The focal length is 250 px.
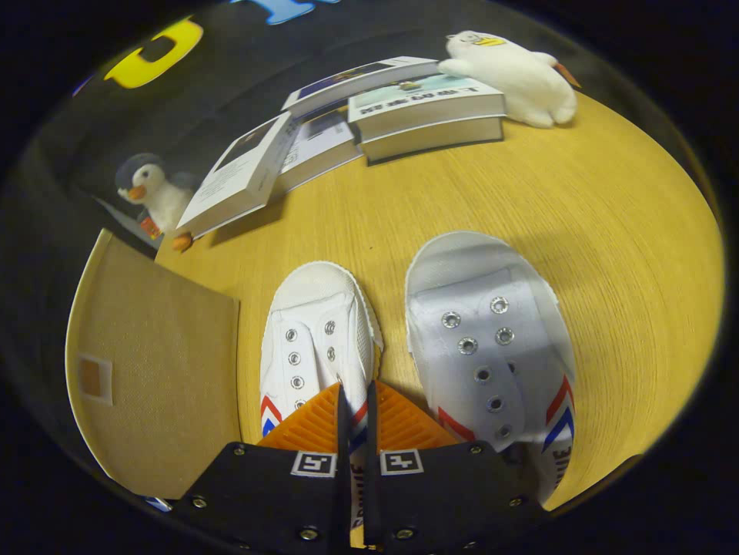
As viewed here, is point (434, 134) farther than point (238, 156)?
No

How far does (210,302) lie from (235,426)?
0.149 m

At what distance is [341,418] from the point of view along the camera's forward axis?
9.8 cm

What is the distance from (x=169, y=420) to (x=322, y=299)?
175 mm

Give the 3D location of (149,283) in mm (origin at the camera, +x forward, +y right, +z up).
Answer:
(153, -183, -3)

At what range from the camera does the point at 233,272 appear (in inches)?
11.47

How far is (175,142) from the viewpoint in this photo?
466 mm

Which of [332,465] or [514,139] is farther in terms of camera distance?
[514,139]

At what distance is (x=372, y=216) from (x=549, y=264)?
0.163m

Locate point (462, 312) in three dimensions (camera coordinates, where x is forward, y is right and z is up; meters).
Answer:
(0.123, 0.048, -0.020)

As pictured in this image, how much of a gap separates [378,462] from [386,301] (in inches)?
5.50

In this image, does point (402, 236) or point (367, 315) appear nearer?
point (367, 315)

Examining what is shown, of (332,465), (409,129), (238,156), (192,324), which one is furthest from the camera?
(238,156)

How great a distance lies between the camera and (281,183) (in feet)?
1.003

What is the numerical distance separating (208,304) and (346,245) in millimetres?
153

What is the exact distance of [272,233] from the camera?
29.0cm

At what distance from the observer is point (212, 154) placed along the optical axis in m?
0.552

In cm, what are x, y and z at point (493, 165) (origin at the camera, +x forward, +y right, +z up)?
(20.5, 12.4, 12.8)

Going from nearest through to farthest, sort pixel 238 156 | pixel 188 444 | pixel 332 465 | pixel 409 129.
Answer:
1. pixel 332 465
2. pixel 188 444
3. pixel 409 129
4. pixel 238 156

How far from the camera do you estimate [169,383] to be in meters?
0.139

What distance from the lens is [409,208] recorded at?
0.728ft

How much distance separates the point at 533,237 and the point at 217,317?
0.297 meters

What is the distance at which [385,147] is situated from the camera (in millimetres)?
246
